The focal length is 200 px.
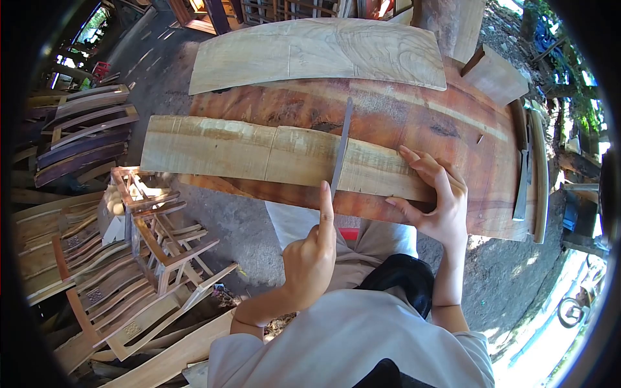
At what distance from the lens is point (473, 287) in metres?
0.96

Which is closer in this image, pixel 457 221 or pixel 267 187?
pixel 457 221

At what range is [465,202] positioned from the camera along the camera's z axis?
0.20 metres

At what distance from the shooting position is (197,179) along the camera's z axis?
0.32 metres

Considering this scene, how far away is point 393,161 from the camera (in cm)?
24.7

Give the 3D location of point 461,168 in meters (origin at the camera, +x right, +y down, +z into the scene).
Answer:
(0.240, -0.047, 0.253)

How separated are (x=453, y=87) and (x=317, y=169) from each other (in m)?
0.29

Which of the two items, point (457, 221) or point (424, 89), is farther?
point (424, 89)

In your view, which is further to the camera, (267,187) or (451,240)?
(267,187)

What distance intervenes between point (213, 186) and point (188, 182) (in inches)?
2.55

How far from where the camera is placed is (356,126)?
27.5 cm

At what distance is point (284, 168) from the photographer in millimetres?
273

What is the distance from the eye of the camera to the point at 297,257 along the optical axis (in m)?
0.23

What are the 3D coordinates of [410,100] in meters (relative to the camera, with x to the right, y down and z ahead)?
(0.154, -0.154, 0.261)

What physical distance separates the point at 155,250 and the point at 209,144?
2.431 feet

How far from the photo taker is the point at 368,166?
0.25 meters

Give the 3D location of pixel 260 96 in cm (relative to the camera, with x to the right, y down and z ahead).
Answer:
(-9.0, -17.1, 29.6)

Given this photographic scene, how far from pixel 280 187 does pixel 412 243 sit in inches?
14.91

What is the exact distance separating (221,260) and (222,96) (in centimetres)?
128.5

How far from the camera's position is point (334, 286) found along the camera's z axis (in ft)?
1.34

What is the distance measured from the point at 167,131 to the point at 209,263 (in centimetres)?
127.7
